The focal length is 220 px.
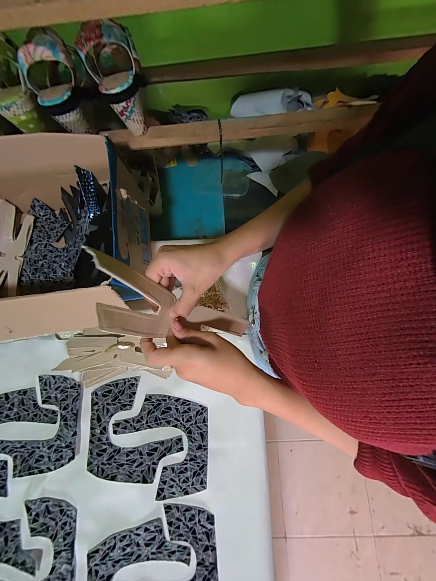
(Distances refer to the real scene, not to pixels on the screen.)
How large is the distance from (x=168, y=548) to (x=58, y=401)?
35.1cm

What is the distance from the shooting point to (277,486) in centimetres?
103.1

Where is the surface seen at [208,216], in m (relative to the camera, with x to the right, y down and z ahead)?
(-0.027, -0.221, 0.657)

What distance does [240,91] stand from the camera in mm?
663

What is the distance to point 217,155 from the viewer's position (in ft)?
2.217

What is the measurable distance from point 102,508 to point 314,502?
1073 millimetres

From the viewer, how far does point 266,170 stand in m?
0.667

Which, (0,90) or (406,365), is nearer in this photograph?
(406,365)

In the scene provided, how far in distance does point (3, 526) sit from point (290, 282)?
0.688 m

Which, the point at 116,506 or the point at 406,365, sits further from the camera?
the point at 116,506

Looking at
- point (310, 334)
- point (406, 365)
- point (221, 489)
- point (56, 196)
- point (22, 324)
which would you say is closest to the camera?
point (406, 365)

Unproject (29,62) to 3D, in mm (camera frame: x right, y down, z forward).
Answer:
(-274, -333, 319)

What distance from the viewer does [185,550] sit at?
1.344 ft

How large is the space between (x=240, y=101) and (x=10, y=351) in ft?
2.860

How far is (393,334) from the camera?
14.0 centimetres

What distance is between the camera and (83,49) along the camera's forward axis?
323mm

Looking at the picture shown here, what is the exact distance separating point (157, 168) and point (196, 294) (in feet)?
2.019

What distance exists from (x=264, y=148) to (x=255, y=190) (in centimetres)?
11.4

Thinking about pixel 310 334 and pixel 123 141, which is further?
pixel 123 141

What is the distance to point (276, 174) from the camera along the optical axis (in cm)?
65.9

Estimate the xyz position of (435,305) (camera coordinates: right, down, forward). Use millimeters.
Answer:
(131, 9, 131)

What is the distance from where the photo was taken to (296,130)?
0.431m

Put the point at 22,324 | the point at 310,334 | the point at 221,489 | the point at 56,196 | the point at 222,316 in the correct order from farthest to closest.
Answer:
the point at 56,196, the point at 221,489, the point at 22,324, the point at 222,316, the point at 310,334
